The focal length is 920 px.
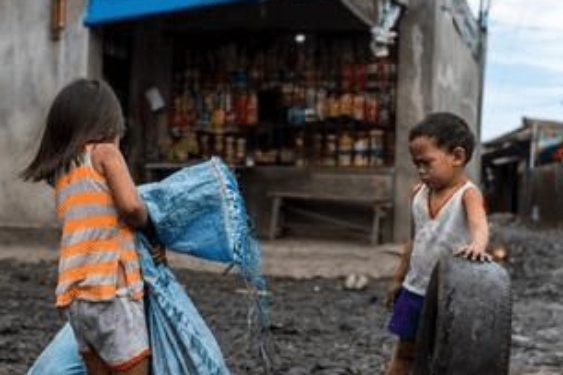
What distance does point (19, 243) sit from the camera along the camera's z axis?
33.7 feet

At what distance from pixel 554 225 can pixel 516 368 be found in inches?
790

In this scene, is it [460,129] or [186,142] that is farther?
[186,142]

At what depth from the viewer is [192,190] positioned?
308 cm

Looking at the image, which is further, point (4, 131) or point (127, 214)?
point (4, 131)

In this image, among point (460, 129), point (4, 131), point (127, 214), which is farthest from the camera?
point (4, 131)

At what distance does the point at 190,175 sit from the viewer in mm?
3119

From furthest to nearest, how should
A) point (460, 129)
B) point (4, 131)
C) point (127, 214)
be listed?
point (4, 131)
point (460, 129)
point (127, 214)

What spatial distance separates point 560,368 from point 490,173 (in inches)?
1305

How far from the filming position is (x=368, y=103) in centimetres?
1135

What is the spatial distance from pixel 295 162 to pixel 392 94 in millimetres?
1543

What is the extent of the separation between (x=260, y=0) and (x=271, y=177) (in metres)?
2.39

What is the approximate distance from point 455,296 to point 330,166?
27.9ft

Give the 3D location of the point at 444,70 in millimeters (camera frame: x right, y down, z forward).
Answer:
(2032, -1466, 11740)

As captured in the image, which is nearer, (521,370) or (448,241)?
(448,241)

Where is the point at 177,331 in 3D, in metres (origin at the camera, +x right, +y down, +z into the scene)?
(-0.34, 0.48, 3.01)

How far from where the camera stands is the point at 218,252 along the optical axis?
10.1 feet

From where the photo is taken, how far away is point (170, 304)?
3.04m

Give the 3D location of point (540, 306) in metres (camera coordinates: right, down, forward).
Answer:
(2.36, 1.09, 8.63)

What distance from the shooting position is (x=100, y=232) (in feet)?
9.58

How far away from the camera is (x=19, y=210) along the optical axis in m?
10.3

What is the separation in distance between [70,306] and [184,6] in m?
7.04

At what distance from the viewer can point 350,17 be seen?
11.1 m
